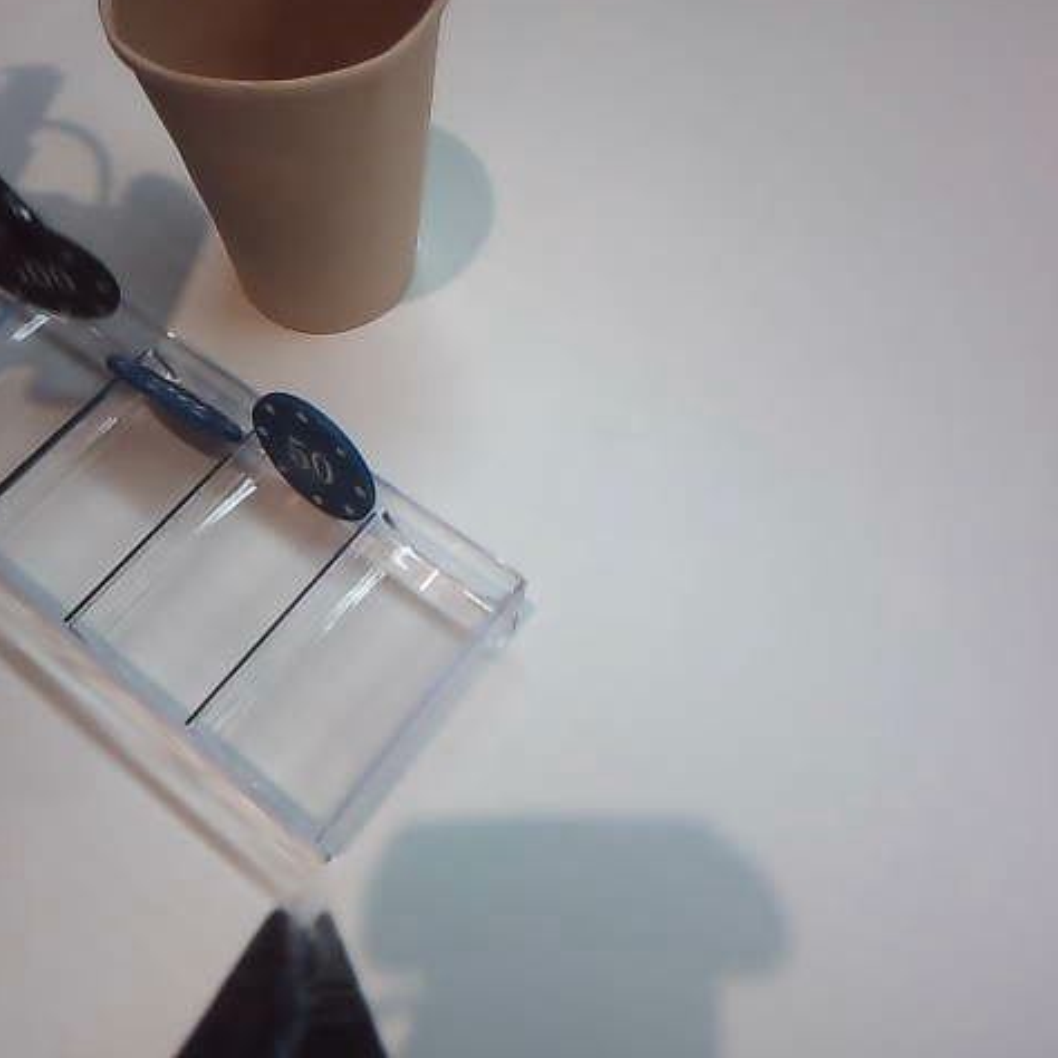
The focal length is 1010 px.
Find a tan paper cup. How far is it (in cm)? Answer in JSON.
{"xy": [289, 92], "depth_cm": 20.9}
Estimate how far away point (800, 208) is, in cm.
30.0
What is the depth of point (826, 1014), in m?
0.207
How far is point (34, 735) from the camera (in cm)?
24.3
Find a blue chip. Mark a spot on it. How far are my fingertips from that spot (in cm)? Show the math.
Where the fingertips would meet: at (299, 914), depth ≈ 9.6 cm
Blue chip: at (300, 438), depth ≈ 24.2 cm
Forward = object depth - fingertip depth = 24.2 - 9.6 = 14.6 cm
Right of the fingertips ≈ -1.4 cm
Down from the fingertips ≈ -5.6 cm
Distance = sqrt(forward^2 + right^2 + down^2) = sqrt(14.6^2 + (-1.4)^2 + (-5.6)^2) = 15.7 cm
